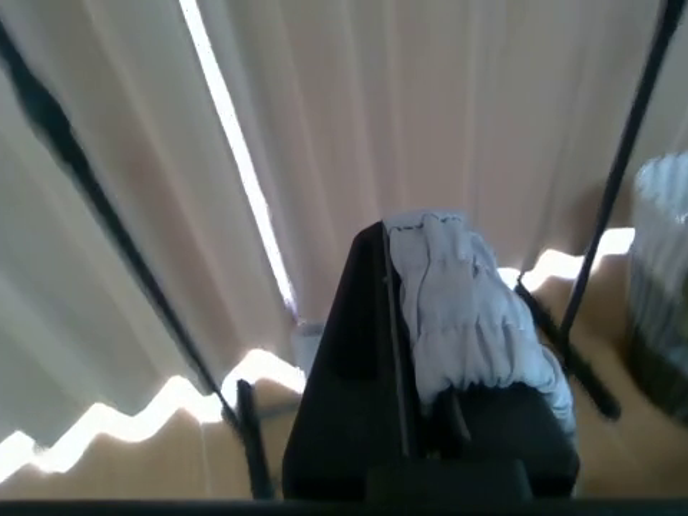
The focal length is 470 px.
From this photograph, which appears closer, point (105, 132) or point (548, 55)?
point (105, 132)

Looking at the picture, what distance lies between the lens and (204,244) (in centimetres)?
89.8

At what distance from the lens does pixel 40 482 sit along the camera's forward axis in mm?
1076

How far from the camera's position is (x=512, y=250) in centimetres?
115.3

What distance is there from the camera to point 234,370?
1.15 metres

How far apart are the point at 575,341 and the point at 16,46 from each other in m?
1.15

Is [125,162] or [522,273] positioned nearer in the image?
[125,162]

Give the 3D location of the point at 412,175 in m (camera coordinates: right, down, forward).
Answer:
(0.134, -0.163, 0.916)

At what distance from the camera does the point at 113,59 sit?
0.65 m

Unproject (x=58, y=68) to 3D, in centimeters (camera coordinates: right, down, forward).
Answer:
(-36.2, -24.1, 60.9)

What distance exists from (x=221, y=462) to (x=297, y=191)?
24.67 inches

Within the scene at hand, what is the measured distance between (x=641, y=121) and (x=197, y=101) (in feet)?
2.14

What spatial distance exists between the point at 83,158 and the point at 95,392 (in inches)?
29.16

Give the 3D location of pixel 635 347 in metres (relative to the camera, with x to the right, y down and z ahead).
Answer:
(0.630, 0.193, 0.980)

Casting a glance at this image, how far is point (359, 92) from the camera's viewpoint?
733mm

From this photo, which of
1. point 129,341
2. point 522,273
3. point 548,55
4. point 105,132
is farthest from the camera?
point 522,273

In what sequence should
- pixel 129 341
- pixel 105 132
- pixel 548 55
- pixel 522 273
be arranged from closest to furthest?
1. pixel 105 132
2. pixel 548 55
3. pixel 129 341
4. pixel 522 273

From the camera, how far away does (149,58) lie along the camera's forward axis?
633mm

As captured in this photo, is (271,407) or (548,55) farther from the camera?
(271,407)

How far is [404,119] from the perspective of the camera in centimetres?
83.2

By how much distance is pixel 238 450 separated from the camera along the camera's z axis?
41.16 inches

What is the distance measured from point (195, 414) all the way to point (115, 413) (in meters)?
0.18

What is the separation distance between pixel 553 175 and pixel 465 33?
0.44m
